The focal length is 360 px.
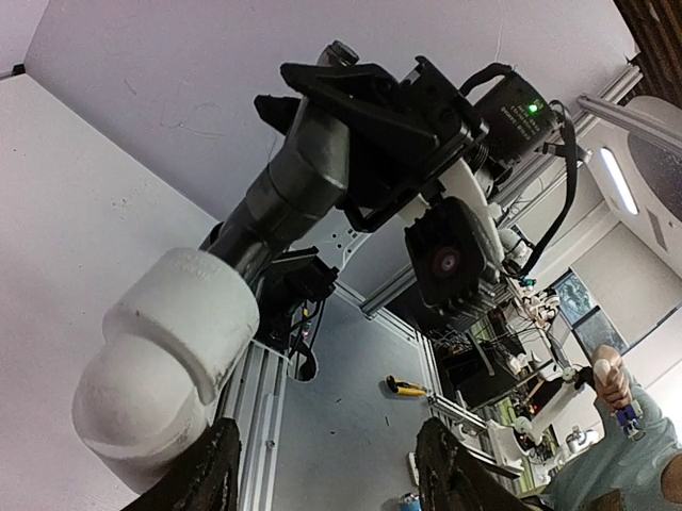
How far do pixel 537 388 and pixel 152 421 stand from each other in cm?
452.0

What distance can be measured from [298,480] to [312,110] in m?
0.486

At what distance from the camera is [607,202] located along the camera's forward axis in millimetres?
4097

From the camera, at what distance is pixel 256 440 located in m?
0.442

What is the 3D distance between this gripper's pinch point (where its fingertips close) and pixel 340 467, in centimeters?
50.5

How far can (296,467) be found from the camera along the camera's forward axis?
1.489ft

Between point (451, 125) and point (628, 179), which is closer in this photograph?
point (451, 125)

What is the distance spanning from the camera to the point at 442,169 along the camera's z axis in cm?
19.2

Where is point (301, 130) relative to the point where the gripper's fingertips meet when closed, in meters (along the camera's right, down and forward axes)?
(-0.011, -0.094, 0.031)

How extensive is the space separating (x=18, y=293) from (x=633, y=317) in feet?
17.970

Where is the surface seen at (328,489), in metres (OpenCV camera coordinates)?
(-0.004, 0.356, 0.459)

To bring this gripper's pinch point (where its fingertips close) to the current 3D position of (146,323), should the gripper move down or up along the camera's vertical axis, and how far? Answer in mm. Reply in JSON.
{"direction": "up", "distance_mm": 35}

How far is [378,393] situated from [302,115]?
2.246ft

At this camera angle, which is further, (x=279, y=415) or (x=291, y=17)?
(x=291, y=17)

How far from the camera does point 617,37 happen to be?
0.516m

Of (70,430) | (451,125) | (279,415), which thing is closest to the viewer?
(451,125)

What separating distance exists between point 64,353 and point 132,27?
1.965 feet

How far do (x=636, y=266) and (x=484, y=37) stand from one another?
514.7 cm

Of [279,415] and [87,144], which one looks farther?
[87,144]

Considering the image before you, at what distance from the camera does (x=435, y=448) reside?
0.254 ft

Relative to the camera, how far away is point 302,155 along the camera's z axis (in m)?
0.114

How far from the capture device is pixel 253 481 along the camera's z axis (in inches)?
15.37

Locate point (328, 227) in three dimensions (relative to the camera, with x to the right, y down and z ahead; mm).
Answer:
(-5, -35, 572)

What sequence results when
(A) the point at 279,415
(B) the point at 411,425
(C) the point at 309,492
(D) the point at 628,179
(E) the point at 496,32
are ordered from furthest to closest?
(D) the point at 628,179 > (B) the point at 411,425 > (E) the point at 496,32 > (A) the point at 279,415 > (C) the point at 309,492

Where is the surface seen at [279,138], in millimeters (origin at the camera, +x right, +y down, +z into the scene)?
(-101, -214, 679)

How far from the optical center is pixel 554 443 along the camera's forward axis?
10.609ft

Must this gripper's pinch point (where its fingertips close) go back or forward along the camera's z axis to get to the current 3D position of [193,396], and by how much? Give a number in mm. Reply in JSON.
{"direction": "back", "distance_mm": 20}
